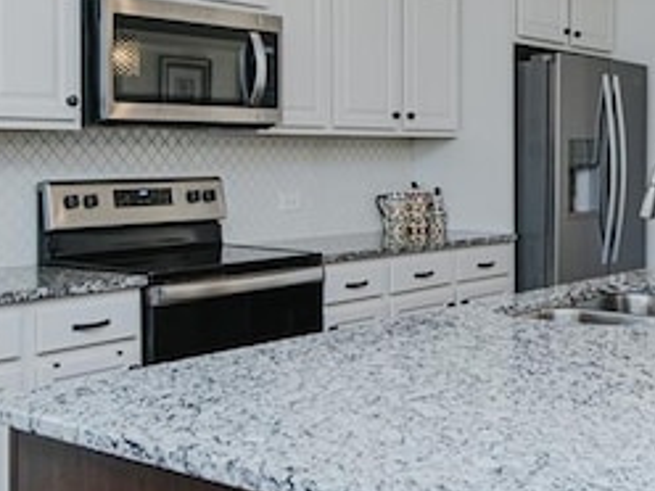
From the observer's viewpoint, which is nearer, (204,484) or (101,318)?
(204,484)

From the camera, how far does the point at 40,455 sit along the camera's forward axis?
1.63 meters

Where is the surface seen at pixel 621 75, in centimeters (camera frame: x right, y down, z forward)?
(146, -84, 502)

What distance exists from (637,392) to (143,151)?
110 inches

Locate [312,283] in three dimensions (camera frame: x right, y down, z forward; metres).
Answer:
(-0.04, 0.13, 3.84)

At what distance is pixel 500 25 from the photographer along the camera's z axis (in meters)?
4.72

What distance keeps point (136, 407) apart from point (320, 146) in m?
3.26

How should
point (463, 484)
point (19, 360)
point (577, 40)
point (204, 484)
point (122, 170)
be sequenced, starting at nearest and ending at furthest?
1. point (463, 484)
2. point (204, 484)
3. point (19, 360)
4. point (122, 170)
5. point (577, 40)

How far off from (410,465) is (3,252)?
2.69 meters

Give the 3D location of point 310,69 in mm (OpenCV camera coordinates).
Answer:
(-65, -705, 4233)

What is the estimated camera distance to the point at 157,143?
4.05 m

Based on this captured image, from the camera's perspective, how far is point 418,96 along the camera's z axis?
4.72 m

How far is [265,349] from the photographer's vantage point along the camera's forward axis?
1.94 m

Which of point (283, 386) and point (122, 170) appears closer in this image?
point (283, 386)

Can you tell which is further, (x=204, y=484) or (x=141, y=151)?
(x=141, y=151)

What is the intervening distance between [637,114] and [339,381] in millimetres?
3933

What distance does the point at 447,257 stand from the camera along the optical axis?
447 centimetres

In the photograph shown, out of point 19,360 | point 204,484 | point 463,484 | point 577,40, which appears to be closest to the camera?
point 463,484

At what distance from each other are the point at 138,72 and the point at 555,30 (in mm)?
2249

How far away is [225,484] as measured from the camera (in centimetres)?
130

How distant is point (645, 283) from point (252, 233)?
2035 millimetres

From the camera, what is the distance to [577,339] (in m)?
1.97

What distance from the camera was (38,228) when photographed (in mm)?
3712
